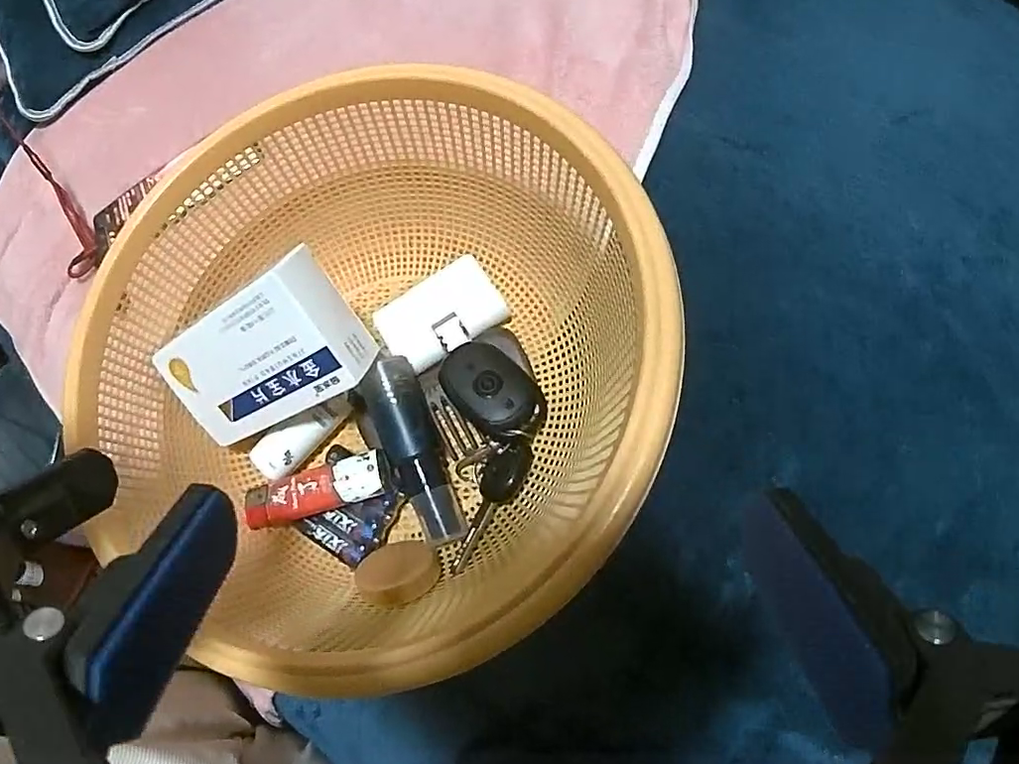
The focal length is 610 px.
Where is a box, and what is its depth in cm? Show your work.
Location: (283, 345)
Edges: (226, 300), (307, 410)
Apparent span = sqrt((307 - 226)^2 + (410 - 300)^2) = 137 px
Physical span ≈ 6.2 cm
Depth = focal length * physical span / apparent span = 610 * 6.2 / 137 = 27.6 cm
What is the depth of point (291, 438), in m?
0.298
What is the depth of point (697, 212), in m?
0.328
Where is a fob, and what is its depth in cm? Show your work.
Location: (487, 385)
Edges: (449, 353), (537, 432)
Apparent span = sqrt((537 - 449)^2 + (432 - 353)^2) = 118 px
Physical span ≈ 5.8 cm
Depth = focal length * physical span / apparent span = 610 * 5.8 / 118 = 30.0 cm
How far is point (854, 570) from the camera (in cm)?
7.6
